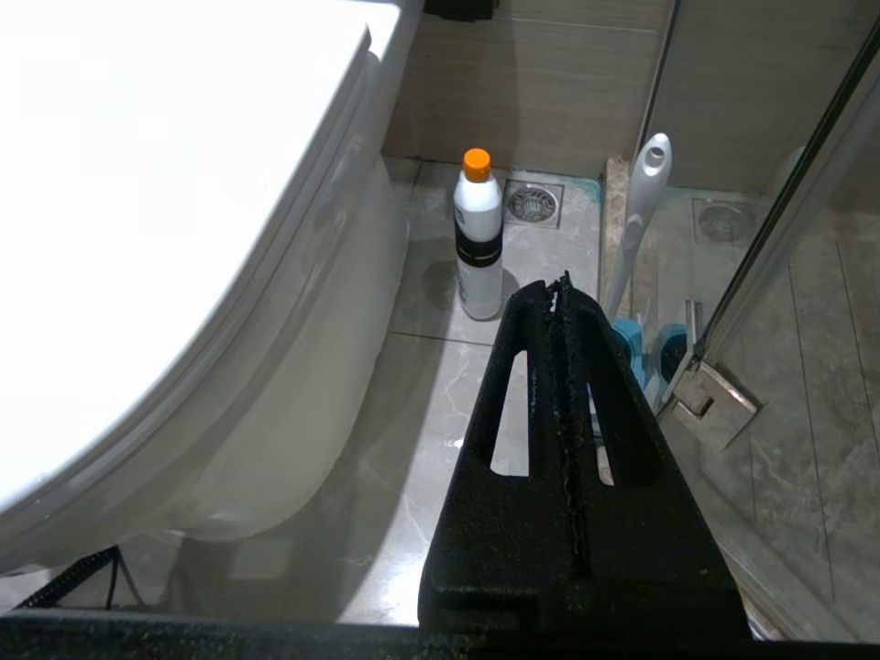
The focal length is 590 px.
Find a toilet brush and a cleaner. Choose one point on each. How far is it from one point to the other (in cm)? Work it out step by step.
Toilet brush: pixel (637, 221), depth ≈ 47.6 cm
Cleaner: pixel (478, 238), depth ≈ 74.8 cm
Gap in the image plane ≈ 13.6 cm
Depth gap = 74.8 - 47.6 = 27.2 cm
Total distance = sqrt(gap in the image plane^2 + depth gap^2) = sqrt(13.6^2 + 27.2^2) = 30.4 cm
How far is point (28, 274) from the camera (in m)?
0.377
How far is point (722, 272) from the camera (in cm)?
42.8
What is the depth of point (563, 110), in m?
0.946
